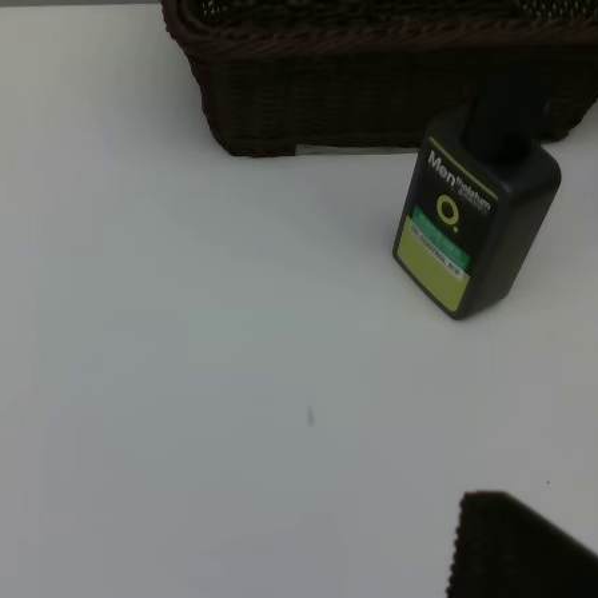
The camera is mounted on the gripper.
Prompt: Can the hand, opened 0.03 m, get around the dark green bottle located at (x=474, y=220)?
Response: No

